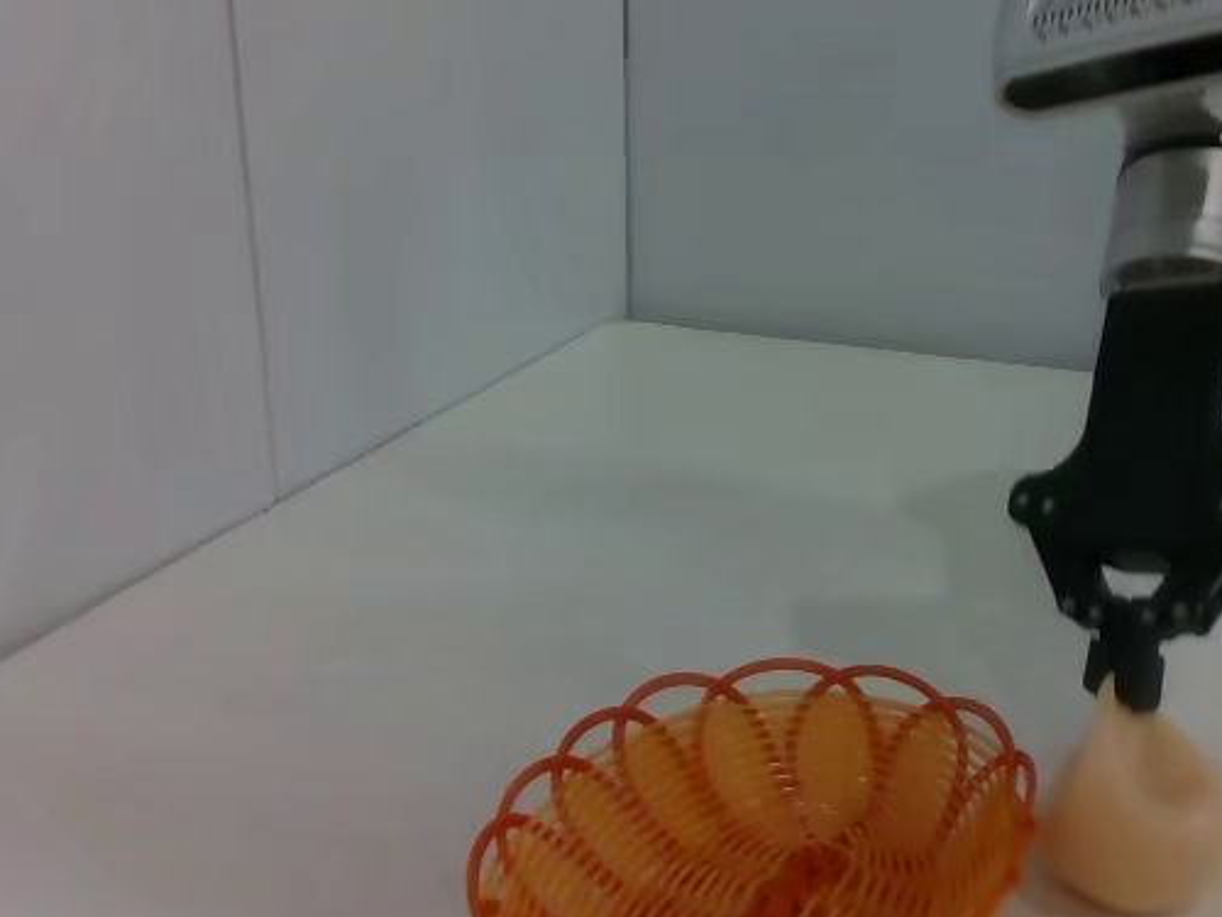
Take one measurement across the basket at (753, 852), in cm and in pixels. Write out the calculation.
Physical size ≈ 14.1 cm
Endpoints: (480, 837), (1030, 837)
Size in pixels = 1030 − 480 = 550 px
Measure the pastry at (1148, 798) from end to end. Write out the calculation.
Physical size ≈ 5.8 cm
Endpoints: (1082, 899), (1189, 738)
Size in pixels = √((1189 − 1082)² + (899 − 738)²) = 193 px
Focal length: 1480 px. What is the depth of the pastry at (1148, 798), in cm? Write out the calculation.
Depth = focal length × physical size / size in pixels = 1480 × 5.8 / 193 = 44.5 cm
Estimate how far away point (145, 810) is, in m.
0.474
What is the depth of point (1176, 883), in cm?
42.7
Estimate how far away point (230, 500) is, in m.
0.676
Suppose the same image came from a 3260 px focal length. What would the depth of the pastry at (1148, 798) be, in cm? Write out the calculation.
Depth = focal length × physical size / size in pixels = 3260 × 5.8 / 193 = 98.0 cm
